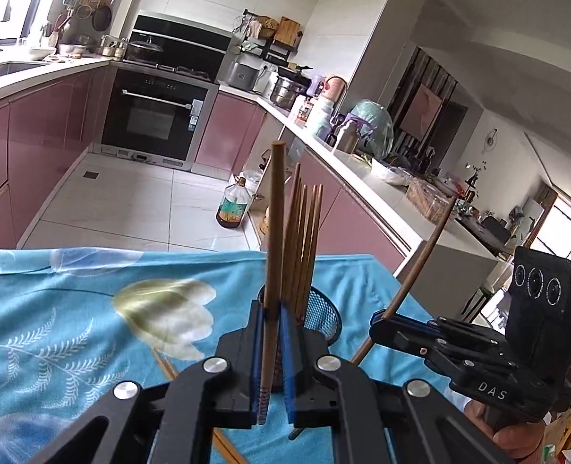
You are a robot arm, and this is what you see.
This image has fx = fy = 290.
The spot at 106,129 is at a depth of 1.90 m.
The depth of the blue cloth near 31,306 is 0.22 m.
The distance between the lens and the black oven near 156,117 is 2.01 m.
The camera is separated from the oil bottle near 234,207 by 1.85 m.
The range from the camera to the spot at 44,267 is 0.26 m.
The Euclidean distance from the blue cloth near 31,306 to the spot at 238,96 measures 2.20 m.
By my estimate, the spot at 438,198 is 0.90 m from the camera.
